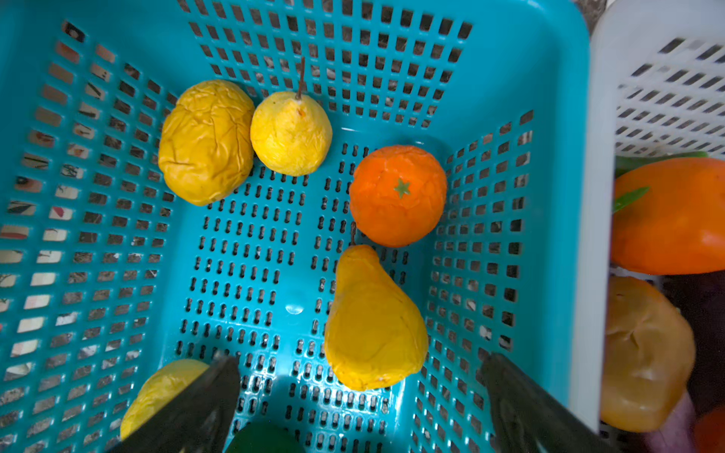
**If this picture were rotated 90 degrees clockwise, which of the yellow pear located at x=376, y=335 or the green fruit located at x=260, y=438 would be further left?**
the green fruit

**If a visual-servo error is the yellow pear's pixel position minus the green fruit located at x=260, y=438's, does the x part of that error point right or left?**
right

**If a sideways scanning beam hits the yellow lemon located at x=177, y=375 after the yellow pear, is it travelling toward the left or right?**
left

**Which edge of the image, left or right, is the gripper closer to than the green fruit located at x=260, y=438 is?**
right

